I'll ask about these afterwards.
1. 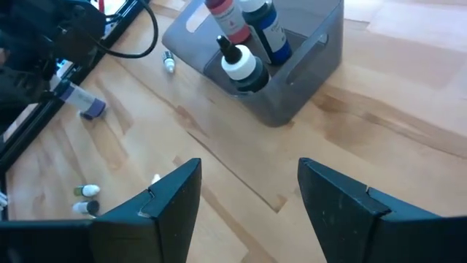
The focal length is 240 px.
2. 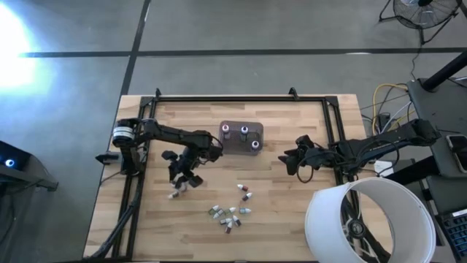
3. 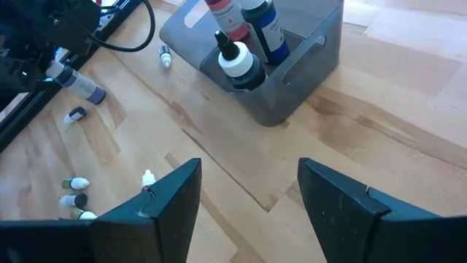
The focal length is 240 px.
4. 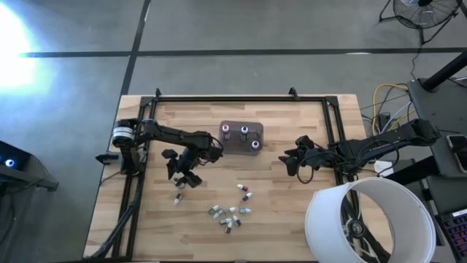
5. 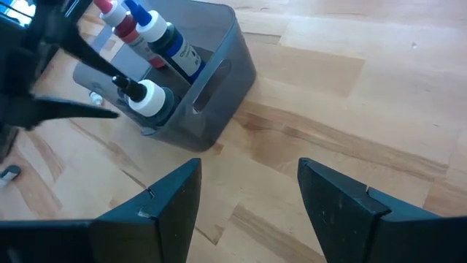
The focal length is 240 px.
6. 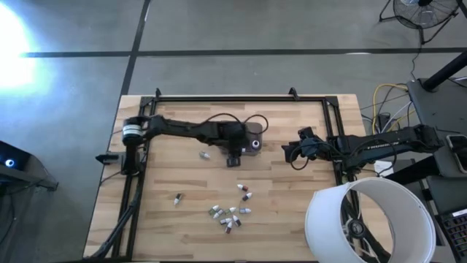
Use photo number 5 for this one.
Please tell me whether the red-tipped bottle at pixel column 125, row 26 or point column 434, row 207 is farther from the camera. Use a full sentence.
Between point column 434, row 207 and the red-tipped bottle at pixel column 125, row 26, the one that lies farther from the camera is the red-tipped bottle at pixel column 125, row 26.
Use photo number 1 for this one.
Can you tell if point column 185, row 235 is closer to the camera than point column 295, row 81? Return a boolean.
True
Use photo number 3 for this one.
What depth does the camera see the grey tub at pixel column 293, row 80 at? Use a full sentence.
From the lens, the grey tub at pixel column 293, row 80 is about 22.0 centimetres away.
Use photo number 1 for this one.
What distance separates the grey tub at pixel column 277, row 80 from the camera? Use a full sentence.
Seen from the camera, the grey tub at pixel column 277, row 80 lies at a depth of 20.1 centimetres.
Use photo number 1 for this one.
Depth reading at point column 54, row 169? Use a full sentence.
From where the picture was taken, point column 54, row 169 is about 46.5 centimetres away.
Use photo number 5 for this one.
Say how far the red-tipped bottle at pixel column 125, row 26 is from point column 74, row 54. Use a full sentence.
distance from the red-tipped bottle at pixel column 125, row 26 to point column 74, row 54 is roughly 8.6 centimetres
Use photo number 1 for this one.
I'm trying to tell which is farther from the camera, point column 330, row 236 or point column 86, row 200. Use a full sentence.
Depth comparison of point column 330, row 236 and point column 86, row 200: the farther is point column 86, row 200.
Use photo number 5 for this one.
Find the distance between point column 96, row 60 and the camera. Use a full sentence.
Looking through the camera, point column 96, row 60 is about 22.4 centimetres away.
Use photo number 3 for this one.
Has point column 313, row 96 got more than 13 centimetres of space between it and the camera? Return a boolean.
True
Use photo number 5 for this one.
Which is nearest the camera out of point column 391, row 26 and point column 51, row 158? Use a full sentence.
For point column 391, row 26 versus point column 51, row 158, closer to the camera is point column 391, row 26.
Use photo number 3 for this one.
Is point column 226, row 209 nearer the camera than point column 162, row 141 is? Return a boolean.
True
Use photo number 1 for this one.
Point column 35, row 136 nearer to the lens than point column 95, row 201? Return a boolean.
False
